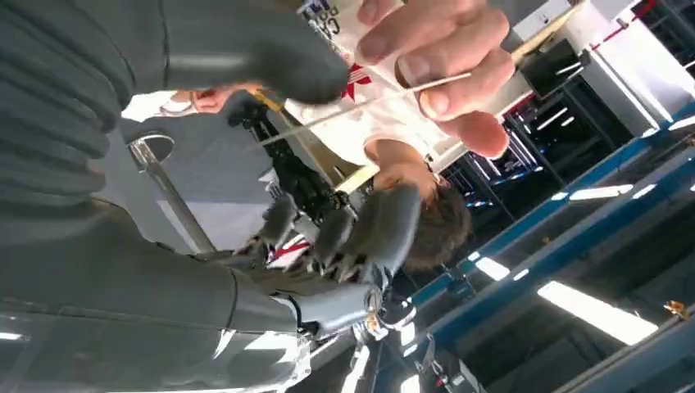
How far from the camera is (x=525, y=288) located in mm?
3708

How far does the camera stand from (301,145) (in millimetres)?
2609

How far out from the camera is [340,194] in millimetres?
2147

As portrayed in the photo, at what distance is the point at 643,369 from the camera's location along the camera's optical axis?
2021 millimetres

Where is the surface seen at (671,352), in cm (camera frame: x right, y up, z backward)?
(181.2, -86.0, -197.2)

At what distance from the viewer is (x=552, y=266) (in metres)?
3.614

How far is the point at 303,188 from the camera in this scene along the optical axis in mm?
2064

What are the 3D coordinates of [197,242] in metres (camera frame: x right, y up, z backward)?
(-0.768, -0.222, -1.800)

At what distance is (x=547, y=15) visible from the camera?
2288 mm

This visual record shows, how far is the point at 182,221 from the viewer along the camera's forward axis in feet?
6.003

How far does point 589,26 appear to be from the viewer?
93.28 inches
